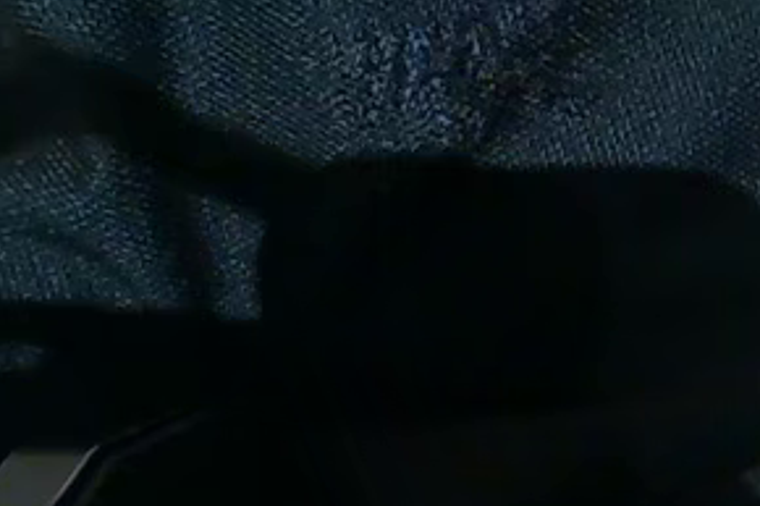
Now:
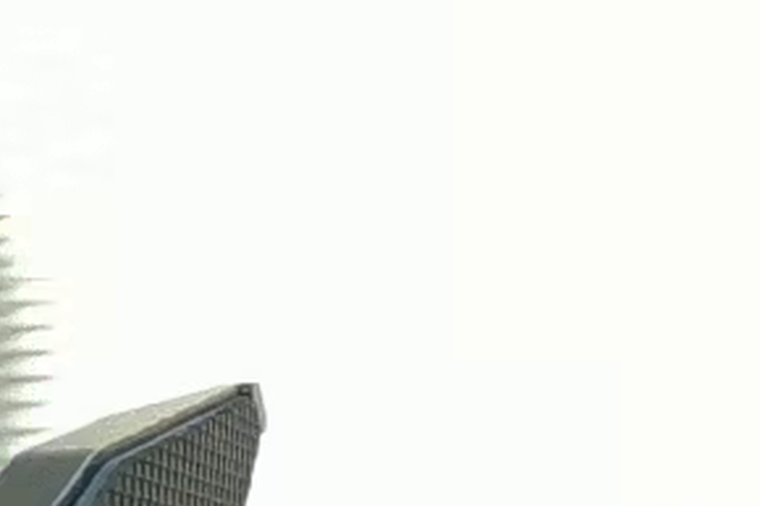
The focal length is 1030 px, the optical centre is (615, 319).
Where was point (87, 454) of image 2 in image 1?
on the gripper
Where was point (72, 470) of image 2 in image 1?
on the gripper
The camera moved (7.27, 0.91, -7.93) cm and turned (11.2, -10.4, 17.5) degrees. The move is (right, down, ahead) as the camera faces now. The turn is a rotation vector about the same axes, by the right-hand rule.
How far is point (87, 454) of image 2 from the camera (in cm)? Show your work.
Match in image 1: it moves with the camera, so can't triangulate
Depth by eye ≈ 8.2 cm
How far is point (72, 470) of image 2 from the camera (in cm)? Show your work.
Match in image 1: it moves with the camera, so can't triangulate
Depth by eye ≈ 8.0 cm
